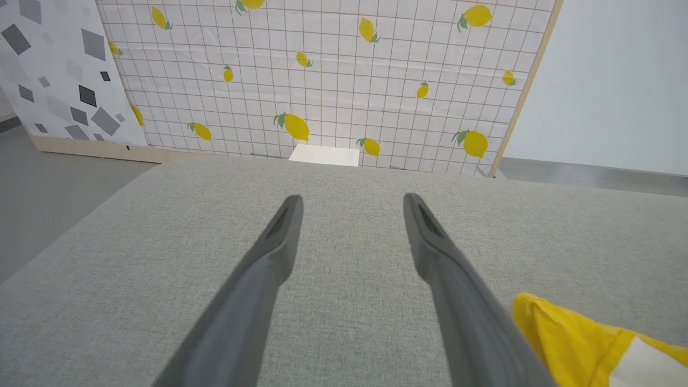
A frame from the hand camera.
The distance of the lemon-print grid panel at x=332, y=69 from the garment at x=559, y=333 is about 0.77 m.
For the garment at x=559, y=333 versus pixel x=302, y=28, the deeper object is pixel x=302, y=28.
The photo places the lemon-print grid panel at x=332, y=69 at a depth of 0.77 m.
